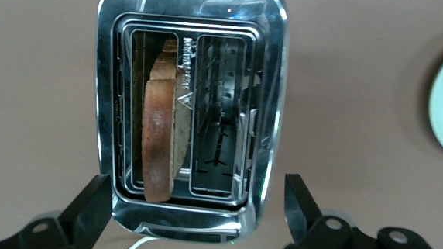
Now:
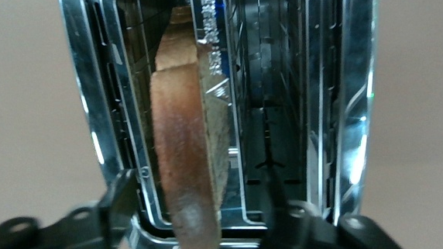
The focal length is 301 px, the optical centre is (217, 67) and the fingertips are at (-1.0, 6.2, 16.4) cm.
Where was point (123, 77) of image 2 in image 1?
[127, 81]
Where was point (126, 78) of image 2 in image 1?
[128, 82]
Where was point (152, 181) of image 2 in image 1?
[131, 155]
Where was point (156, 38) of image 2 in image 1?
[151, 58]
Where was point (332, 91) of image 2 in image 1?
[256, 111]
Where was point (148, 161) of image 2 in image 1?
[131, 139]
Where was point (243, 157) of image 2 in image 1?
[196, 149]
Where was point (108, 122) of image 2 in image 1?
[110, 108]
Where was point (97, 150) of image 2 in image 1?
[99, 127]
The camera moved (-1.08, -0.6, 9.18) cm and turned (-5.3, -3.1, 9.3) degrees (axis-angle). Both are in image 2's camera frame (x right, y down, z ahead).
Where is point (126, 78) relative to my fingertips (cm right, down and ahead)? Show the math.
Match in image 1: (128, 82)
Lens distortion: small
Without the rotation = (128, 82) rotated by (5.3, 3.1, -9.3) degrees = (147, 67)
Shift in x = 147 - 126 = 21 px
Pixels from centre = 147 - 217 = -70 px
Depth = (focal length * move right - pixels from centre * move ahead) / shift = (301 * (-1.08) - (-70) * 9.18) / 21 = (-325.08 - (-642.6)) / 21 = 317.52 / 21 = 15.1 cm
Right of the camera = (x - centre x) * depth / focal length = (126 - 217) * 15.1 / 301 = -4.6 cm
Down from the camera = (y - centre y) * depth / focal length = (78 - 67) * 15.1 / 301 = 0.6 cm
From the fingertips = (right, down, depth) - fingertips = (-4.6, 0.6, 15.1) - (-1.0, 6.2, 16.4) = (-3.6, -5.6, -1.3) cm
Would the fingertips close on that exact spot? no
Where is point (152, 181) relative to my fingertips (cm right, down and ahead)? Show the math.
Match in image 1: (131, 155)
Lens distortion: small
Without the rotation = (131, 155) rotated by (5.3, 3.1, -9.3) degrees = (163, 136)
Shift in y = 136 - 181 = -45 px
Pixels from centre = 136 - 67 = 69 px
Depth = (focal length * move down - pixels from centre * move ahead) / shift = (301 * (-0.6) - 69 * 9.18) / (-45) = (-180.6 - 633.42) / (-45) = -814.02 / (-45) = 18.1 cm
Right of the camera = (x - centre x) * depth / focal length = (152 - 217) * 18.1 / 301 = -3.9 cm
Down from the camera = (y - centre y) * depth / focal length = (181 - 67) * 18.1 / 301 = 6.9 cm
From the fingertips = (right, down, depth) - fingertips = (-3.9, 6.9, 18.1) - (-1.0, 6.2, 16.4) = (-2.9, 0.7, 1.7) cm
Would the fingertips close on that exact spot? no
